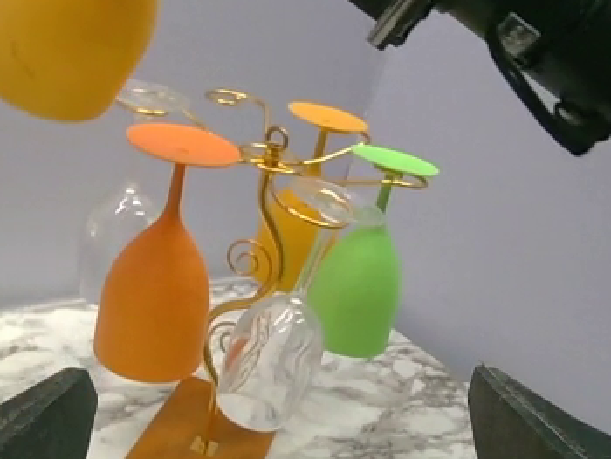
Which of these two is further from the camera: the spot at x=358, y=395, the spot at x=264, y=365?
The spot at x=358, y=395.
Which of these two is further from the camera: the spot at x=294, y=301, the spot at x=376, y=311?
The spot at x=376, y=311.
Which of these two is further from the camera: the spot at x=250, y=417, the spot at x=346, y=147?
The spot at x=346, y=147.
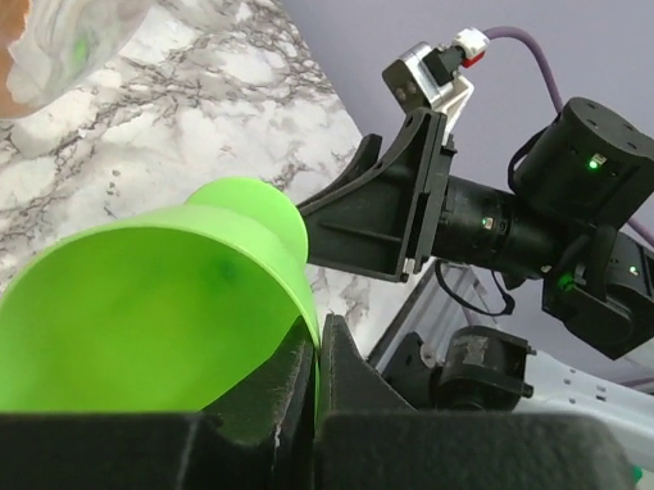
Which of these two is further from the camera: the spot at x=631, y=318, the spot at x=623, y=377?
The spot at x=623, y=377.
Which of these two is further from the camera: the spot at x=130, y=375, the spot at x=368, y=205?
The spot at x=368, y=205.
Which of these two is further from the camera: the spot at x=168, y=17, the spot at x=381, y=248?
The spot at x=168, y=17.
